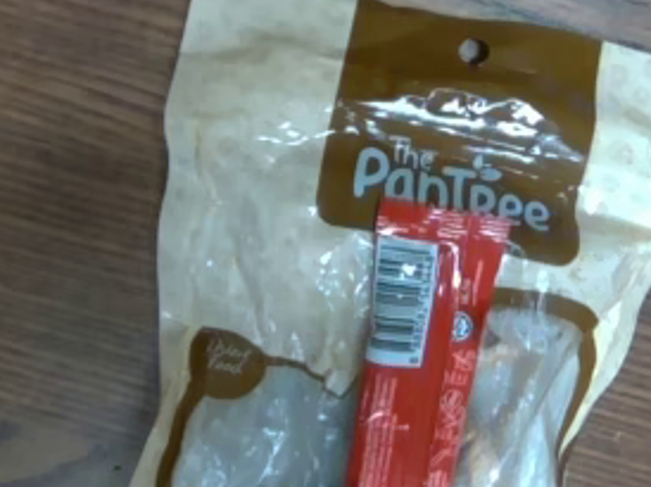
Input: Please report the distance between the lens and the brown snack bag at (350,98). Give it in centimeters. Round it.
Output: Maybe 20 cm.
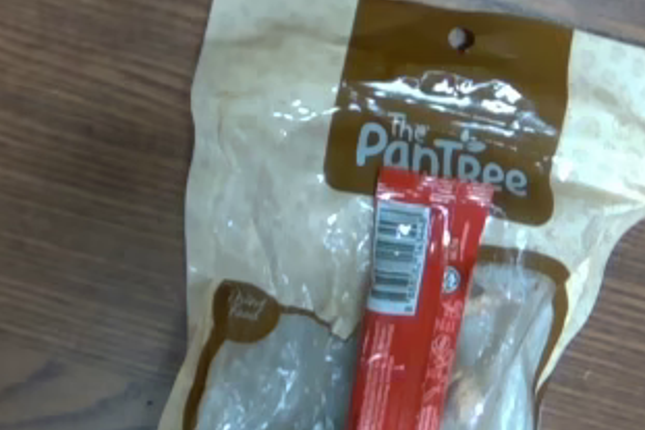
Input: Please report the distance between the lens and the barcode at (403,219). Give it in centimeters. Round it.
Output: Maybe 20 cm.
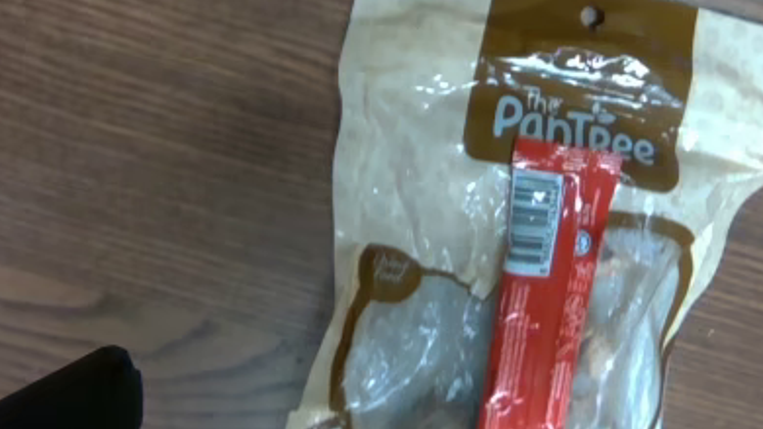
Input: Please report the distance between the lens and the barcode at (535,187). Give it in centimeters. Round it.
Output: Maybe 20 cm.
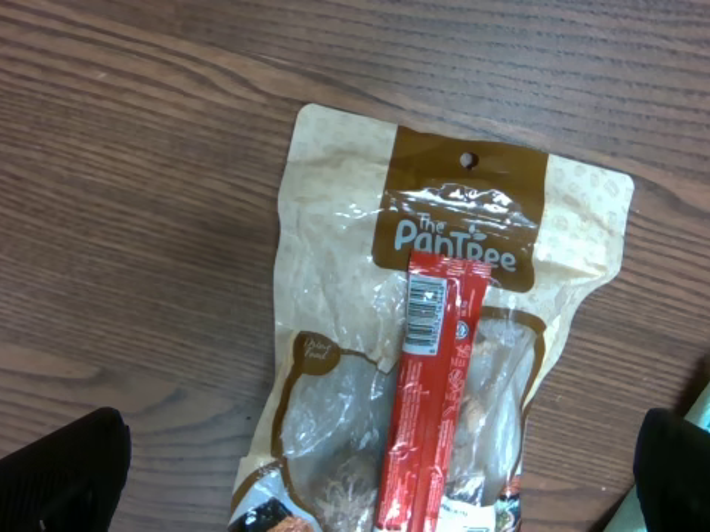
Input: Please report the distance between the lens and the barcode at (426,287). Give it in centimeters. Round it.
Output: Maybe 20 cm.
